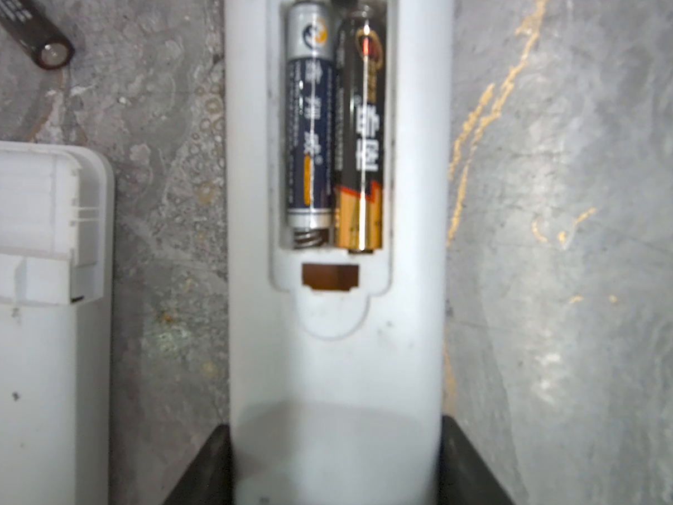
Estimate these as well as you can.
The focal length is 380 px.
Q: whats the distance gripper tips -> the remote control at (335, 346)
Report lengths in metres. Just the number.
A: 0.033
